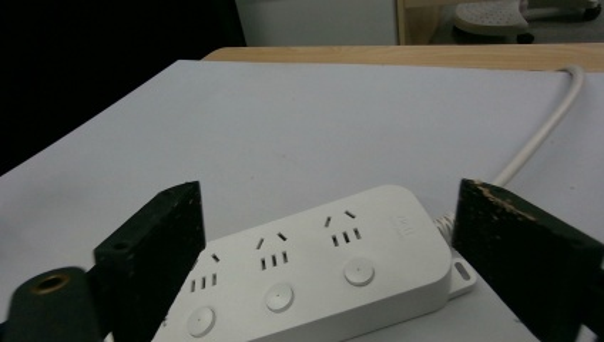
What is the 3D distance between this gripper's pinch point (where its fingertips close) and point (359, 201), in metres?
0.079

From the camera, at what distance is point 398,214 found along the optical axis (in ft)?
0.566

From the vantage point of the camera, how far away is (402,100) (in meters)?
0.305

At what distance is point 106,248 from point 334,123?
262 millimetres

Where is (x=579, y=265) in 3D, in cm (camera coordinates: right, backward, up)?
(5.5, -6.1, -1.9)

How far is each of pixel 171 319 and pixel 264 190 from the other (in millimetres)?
123

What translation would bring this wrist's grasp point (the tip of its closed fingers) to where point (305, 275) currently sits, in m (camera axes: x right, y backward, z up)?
(-0.007, -0.047, -0.048)

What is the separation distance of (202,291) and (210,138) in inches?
8.26

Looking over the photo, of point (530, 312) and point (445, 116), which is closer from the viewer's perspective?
point (530, 312)

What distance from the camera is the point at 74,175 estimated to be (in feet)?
1.193

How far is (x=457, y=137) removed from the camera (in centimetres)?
24.6

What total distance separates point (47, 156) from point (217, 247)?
0.390m

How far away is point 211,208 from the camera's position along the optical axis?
0.260 m

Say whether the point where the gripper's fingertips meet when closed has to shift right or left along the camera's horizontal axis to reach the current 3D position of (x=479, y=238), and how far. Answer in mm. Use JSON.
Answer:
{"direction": "right", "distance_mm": 40}

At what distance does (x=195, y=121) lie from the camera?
0.387m

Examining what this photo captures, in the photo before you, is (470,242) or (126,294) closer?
(126,294)

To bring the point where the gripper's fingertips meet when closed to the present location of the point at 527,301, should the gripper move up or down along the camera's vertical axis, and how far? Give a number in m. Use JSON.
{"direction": "down", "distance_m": 0.024}

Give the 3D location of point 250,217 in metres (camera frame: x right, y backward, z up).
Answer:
(-0.040, -0.241, -0.036)

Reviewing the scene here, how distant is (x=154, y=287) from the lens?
0.222 feet

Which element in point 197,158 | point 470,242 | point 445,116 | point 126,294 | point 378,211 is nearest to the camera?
point 126,294

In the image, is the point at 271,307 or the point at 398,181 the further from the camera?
the point at 398,181

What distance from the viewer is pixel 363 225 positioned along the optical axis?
17.3cm

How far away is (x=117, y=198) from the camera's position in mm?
306

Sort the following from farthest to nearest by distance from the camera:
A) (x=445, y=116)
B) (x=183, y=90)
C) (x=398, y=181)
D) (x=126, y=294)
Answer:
(x=183, y=90)
(x=445, y=116)
(x=398, y=181)
(x=126, y=294)

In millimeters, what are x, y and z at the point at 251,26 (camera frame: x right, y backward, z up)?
(-258, -1592, 746)

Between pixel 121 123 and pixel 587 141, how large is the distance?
0.516 metres

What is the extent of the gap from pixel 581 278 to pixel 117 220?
1.030 ft
